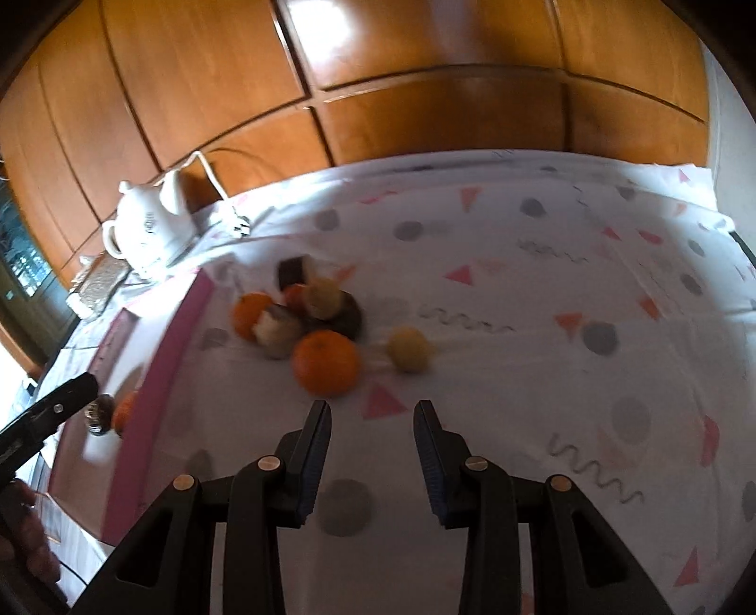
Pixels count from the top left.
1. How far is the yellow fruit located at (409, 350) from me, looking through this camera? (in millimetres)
Approximately 167 mm.
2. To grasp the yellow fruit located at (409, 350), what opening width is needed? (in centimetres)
Approximately 3.0 cm.
